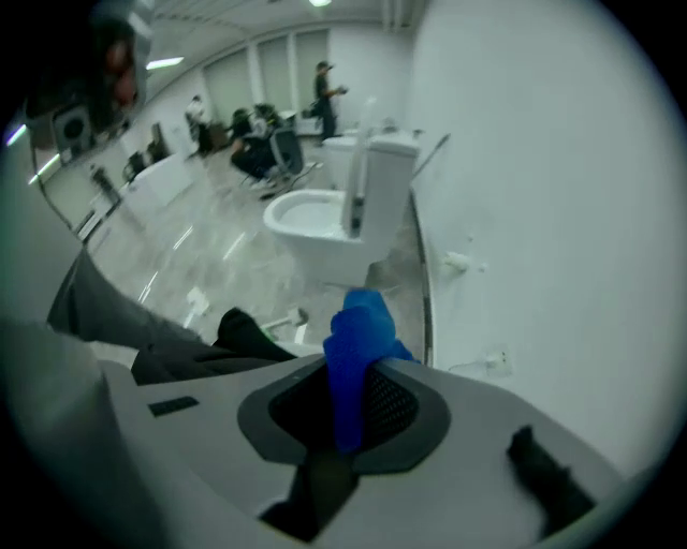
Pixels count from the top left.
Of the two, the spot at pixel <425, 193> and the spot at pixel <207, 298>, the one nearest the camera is the spot at pixel <207, 298>.
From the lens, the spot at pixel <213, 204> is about 136 centimeters away.
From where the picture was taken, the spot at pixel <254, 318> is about 77 centimeters away.
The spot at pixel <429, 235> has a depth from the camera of 90 centimeters.
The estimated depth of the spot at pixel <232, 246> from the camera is 104 centimeters.
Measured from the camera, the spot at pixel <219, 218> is 122 centimeters away.
